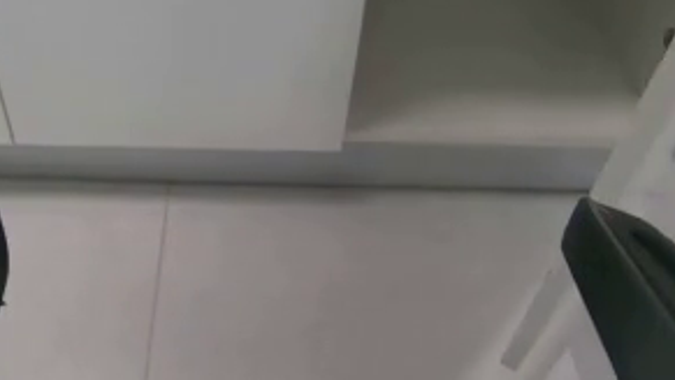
the depth at pixel <202, 133> in centimetres?

About 86.8 cm

distance camera pixel <196, 96>
Measure in centimetres.

About 83.0 cm

Pick the farther one: pixel <360, 214> or pixel <98, 327>.

Pixel <360, 214>

Between pixel <474, 77> and pixel <270, 376>, which is nearer the lens?

Pixel <270, 376>

Estimate depth: pixel <518, 98>. Measure in centimetres.

About 97.8 cm

In the actual world, pixel <202, 133> is how far from pixel <196, 96> in centimetres?

About 5.3 cm

how far is pixel <98, 327> from pixel <474, 77> in real life
Measure in centimetres.

About 55.2 cm

